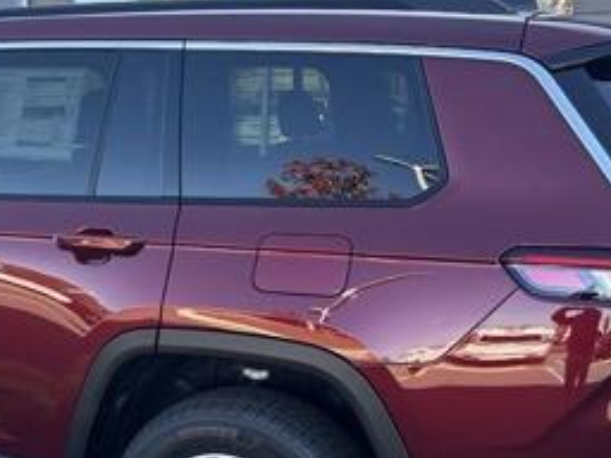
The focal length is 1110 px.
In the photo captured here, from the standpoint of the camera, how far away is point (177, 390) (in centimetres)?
326

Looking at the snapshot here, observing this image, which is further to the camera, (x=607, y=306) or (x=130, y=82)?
(x=130, y=82)

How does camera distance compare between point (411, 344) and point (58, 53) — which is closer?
point (411, 344)

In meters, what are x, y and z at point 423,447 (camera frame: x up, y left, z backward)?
(-0.55, -0.30, -2.86)

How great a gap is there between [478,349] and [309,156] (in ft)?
2.30

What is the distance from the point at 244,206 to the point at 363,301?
442mm

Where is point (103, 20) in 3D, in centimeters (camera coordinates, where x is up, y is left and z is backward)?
(64, 62, -340)

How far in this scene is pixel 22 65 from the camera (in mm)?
3439

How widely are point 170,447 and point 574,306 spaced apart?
1.12 meters

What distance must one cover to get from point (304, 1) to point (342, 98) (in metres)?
0.42

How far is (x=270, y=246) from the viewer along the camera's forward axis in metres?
2.97

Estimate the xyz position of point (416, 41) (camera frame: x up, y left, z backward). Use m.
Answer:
(0.49, -0.28, -3.05)

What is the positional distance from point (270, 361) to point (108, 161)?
79 cm

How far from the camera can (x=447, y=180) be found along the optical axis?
291 centimetres

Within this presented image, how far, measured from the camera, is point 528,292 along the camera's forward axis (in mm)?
2758

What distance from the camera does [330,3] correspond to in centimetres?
330

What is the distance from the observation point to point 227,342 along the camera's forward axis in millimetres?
2968

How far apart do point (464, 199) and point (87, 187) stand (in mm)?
1085

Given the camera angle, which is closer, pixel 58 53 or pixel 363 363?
pixel 363 363

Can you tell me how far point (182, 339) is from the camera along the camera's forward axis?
118 inches

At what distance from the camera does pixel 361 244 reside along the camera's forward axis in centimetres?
288
